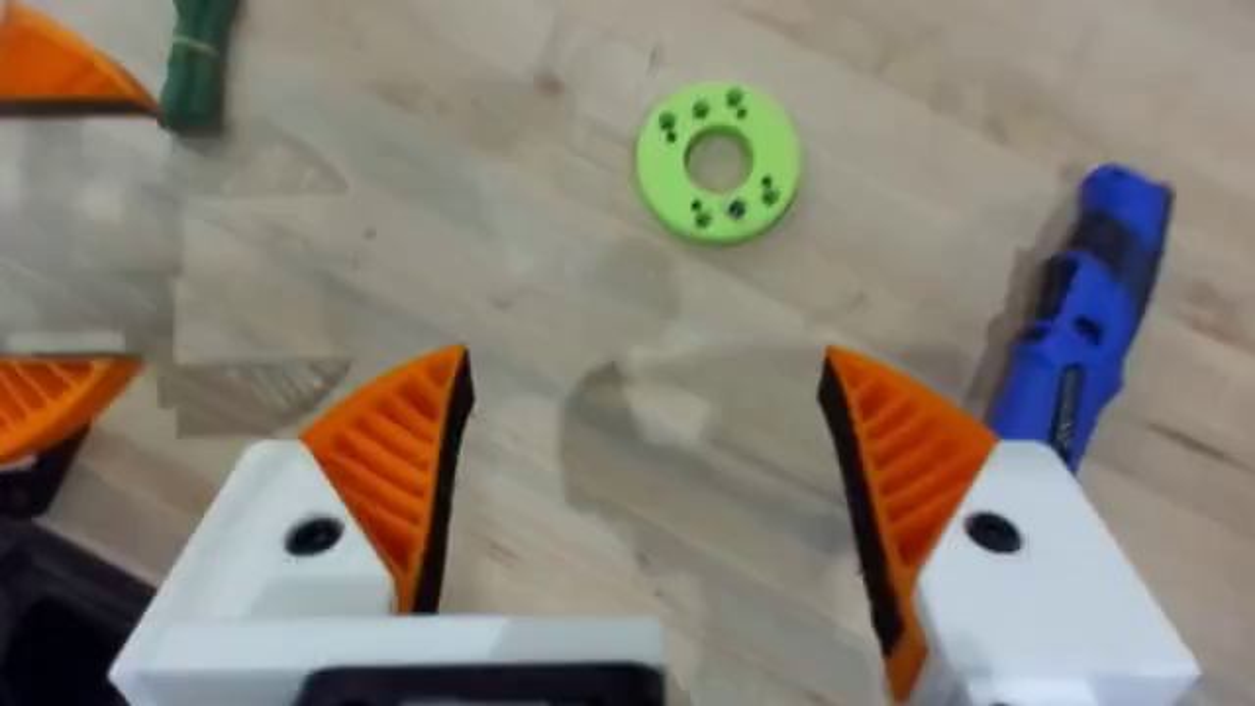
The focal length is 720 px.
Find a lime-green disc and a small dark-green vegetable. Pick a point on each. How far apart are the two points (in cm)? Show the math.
Lime-green disc: pixel (716, 161), depth ≈ 40.2 cm
Small dark-green vegetable: pixel (197, 71), depth ≈ 39.8 cm
Offset in the image plane ≈ 29.3 cm
Depth offset = 40.2 − 39.8 = 0.4 cm
Straight-line distance = √(offset in the image plane² + depth offset²) = √(29.3² + 0.4²) = 29.3 cm
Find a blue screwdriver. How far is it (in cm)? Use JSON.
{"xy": [1089, 312], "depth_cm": 36.5}
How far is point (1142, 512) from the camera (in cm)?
40.0
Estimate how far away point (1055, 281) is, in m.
0.378
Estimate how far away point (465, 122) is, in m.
0.411
